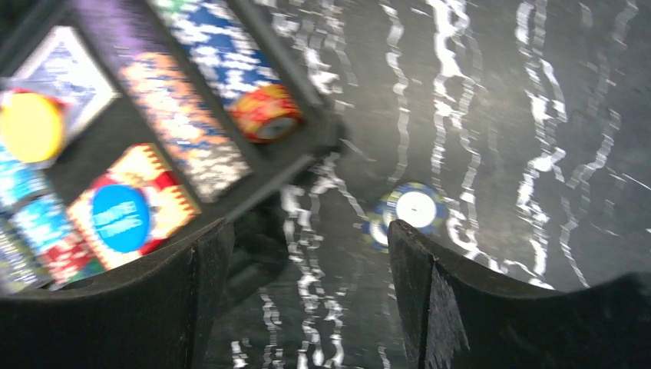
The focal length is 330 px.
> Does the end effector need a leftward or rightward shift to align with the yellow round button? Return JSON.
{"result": "left"}
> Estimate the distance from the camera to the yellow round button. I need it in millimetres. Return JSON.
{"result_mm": 237}
